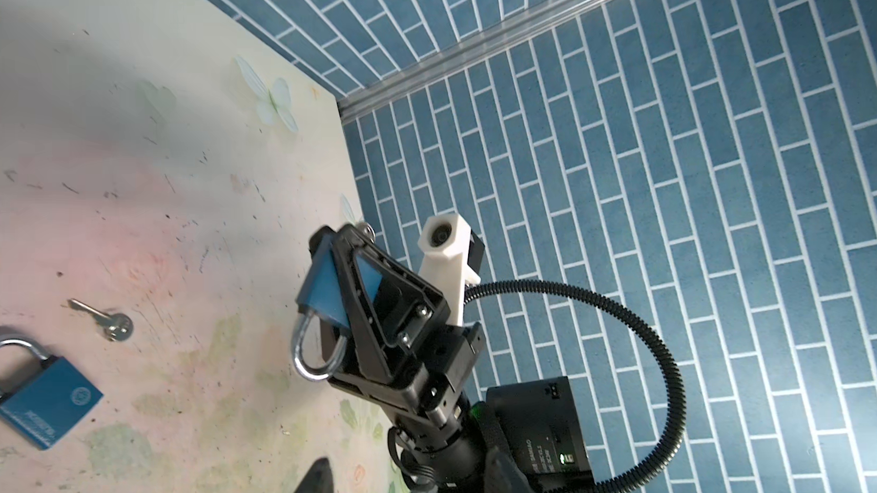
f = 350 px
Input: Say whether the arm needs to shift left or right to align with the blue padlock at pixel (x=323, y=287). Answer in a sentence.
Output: To line up with the blue padlock at pixel (x=323, y=287), the gripper must shift left.
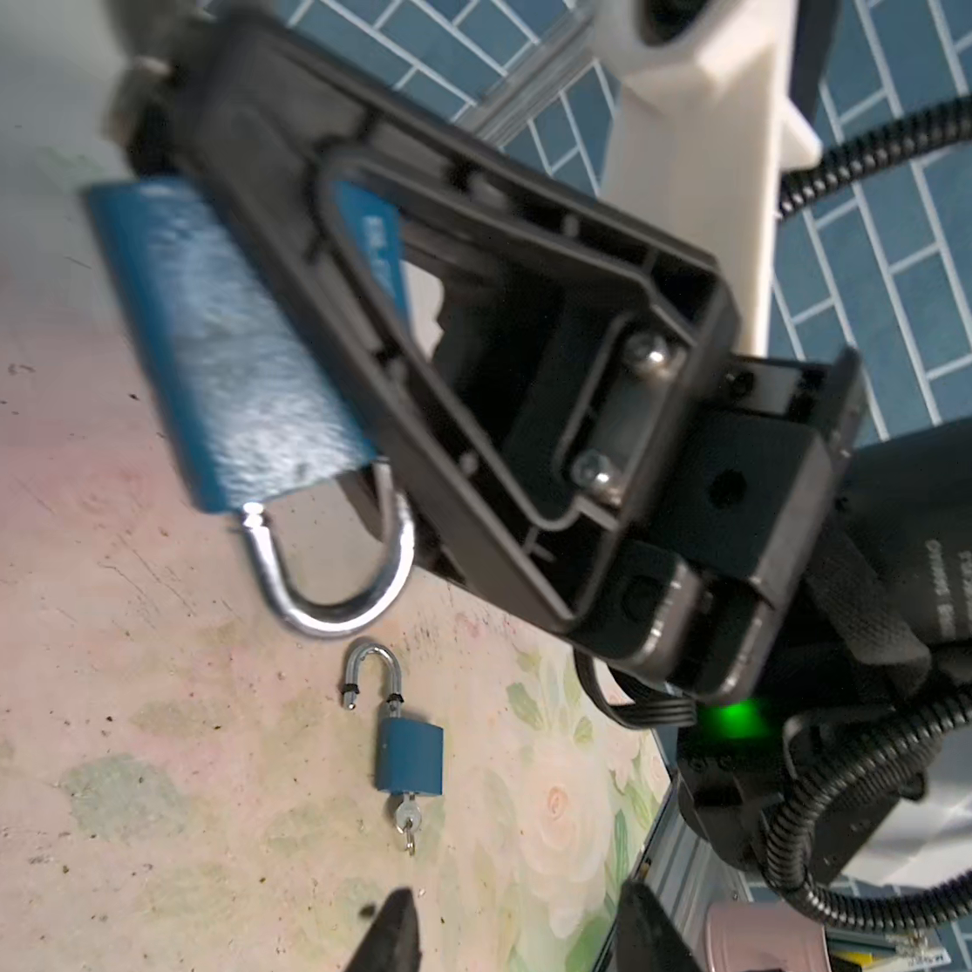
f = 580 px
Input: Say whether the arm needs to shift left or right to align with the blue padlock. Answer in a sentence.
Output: To line up with the blue padlock, the gripper must shift left.
